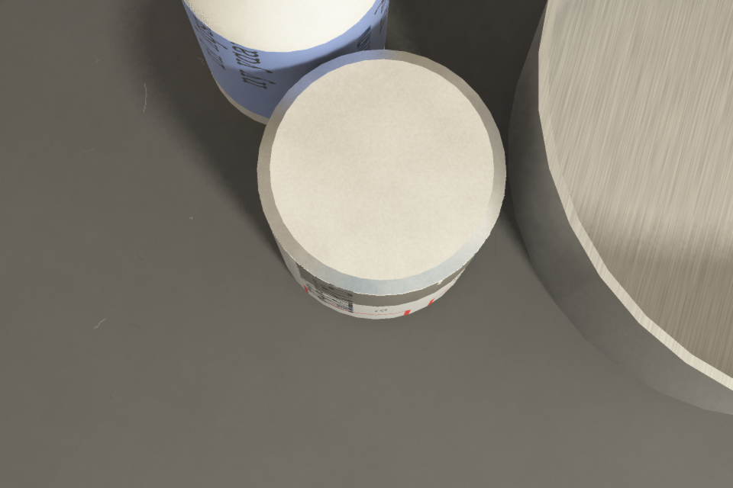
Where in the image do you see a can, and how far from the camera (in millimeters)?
[380, 181], 436 millimeters

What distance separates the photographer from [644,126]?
54.7 cm

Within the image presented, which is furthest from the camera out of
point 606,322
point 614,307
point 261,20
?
point 606,322

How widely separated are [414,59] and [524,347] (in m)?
0.142

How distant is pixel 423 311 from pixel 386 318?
1.5cm

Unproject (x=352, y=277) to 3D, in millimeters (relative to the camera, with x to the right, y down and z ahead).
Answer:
(-4, 10, 433)

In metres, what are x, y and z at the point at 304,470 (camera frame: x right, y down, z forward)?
(-0.022, 0.082, 0.535)

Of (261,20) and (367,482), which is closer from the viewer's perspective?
(261,20)

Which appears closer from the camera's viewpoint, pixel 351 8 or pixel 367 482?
pixel 351 8

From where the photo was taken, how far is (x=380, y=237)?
43.4 centimetres

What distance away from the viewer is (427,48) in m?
0.554

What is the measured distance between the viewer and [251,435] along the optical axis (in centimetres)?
53.6

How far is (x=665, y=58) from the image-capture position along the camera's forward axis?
55.0 cm

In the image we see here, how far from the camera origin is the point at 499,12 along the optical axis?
556 millimetres

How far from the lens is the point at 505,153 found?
21.62 inches

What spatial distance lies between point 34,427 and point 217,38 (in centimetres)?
17.5

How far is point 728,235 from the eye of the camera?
54.2 centimetres

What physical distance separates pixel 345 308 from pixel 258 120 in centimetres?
8.4
